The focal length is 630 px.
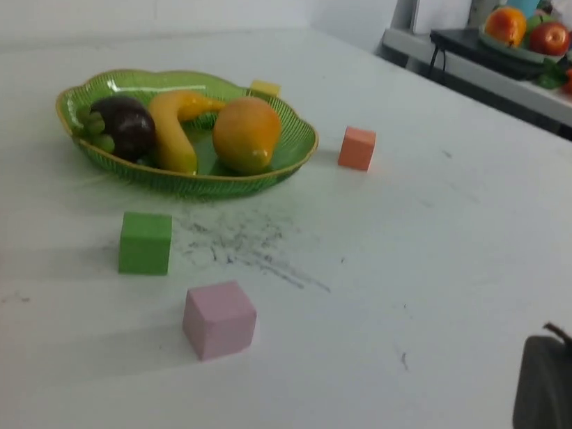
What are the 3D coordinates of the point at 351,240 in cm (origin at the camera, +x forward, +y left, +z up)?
(58.2, -6.1, -2.4)

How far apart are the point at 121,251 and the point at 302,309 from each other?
0.140 m

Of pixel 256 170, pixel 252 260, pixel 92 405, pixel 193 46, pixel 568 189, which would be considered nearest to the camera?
pixel 92 405

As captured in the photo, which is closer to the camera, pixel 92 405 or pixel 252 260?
pixel 92 405

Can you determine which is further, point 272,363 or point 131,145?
point 131,145

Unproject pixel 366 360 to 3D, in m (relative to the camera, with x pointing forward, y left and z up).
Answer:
(0.443, -0.057, -0.104)

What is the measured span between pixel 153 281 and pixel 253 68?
0.551m

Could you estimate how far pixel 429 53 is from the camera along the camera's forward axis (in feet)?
4.558

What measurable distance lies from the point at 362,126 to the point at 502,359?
0.436m

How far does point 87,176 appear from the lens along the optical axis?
1.881ft

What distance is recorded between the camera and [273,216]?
0.588 metres

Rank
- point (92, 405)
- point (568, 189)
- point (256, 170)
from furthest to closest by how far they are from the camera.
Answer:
point (568, 189) → point (256, 170) → point (92, 405)

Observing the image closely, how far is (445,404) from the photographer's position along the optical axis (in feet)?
1.386

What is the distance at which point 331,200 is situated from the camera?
2.100 feet

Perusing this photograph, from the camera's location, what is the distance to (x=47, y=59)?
2.591 ft

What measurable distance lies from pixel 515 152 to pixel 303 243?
18.39 inches

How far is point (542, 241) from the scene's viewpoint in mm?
665

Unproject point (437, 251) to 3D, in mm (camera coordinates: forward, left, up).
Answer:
(598, -146, -36)

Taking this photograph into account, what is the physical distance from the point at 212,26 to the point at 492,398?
0.817 meters

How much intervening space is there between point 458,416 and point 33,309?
0.944ft

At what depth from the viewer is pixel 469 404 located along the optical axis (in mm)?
426

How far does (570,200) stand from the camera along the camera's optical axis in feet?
2.563

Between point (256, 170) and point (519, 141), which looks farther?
point (519, 141)
